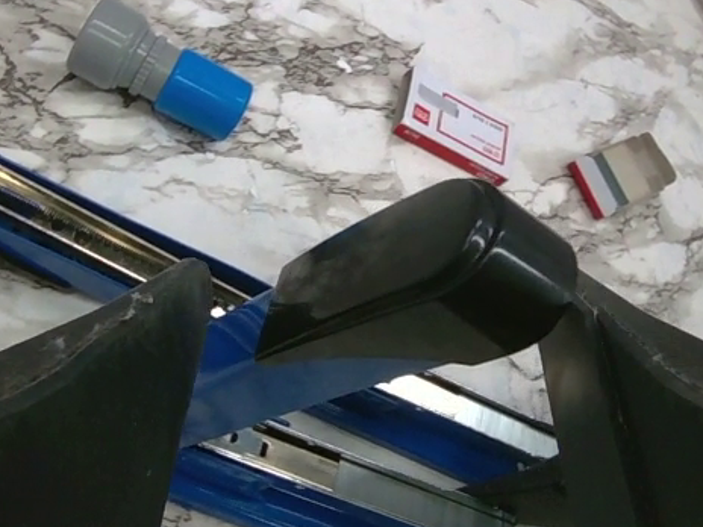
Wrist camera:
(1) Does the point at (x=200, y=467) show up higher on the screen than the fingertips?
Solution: No.
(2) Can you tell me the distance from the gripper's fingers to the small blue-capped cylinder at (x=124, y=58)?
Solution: 15 cm in a straight line.
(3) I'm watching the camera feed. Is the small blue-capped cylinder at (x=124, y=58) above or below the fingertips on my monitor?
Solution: The small blue-capped cylinder at (x=124, y=58) appears above the fingertips in the picture.
